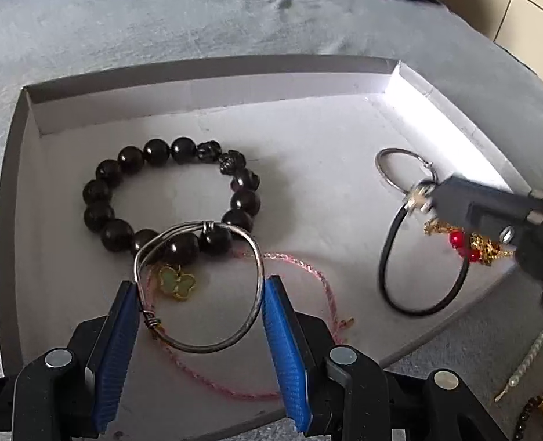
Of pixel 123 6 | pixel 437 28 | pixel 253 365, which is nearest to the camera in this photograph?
pixel 253 365

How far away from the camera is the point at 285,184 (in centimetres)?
19.7

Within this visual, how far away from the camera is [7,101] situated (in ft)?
0.637

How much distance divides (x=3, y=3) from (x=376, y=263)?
0.535 meters

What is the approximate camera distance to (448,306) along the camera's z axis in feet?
0.553

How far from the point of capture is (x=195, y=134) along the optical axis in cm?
20.7

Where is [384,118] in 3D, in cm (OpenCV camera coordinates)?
(9.4, -7.9, 27.0)

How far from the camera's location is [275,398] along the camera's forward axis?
12.3cm

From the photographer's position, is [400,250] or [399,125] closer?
[400,250]

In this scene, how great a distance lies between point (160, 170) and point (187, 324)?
0.289 feet

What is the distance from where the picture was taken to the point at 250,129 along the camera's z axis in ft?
0.726

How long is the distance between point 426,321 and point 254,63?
0.186m

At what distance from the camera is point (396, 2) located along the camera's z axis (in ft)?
2.295

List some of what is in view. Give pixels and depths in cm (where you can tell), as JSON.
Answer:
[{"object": "pearl hair clip", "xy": [522, 364]}, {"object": "shallow white tray", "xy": [203, 97], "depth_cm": 21.8}, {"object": "dark bead bracelet", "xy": [171, 193]}, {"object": "dark-and-gold bead bracelet", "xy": [536, 419]}, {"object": "black cord bracelet", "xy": [423, 266]}, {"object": "gold clover charm", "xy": [178, 283], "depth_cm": 14.0}]

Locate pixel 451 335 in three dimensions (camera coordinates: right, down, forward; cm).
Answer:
(9.3, 5.7, 15.8)

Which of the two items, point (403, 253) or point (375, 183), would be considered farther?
point (375, 183)

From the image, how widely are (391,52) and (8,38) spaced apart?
1.484 feet

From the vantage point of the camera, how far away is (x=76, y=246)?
0.141 metres
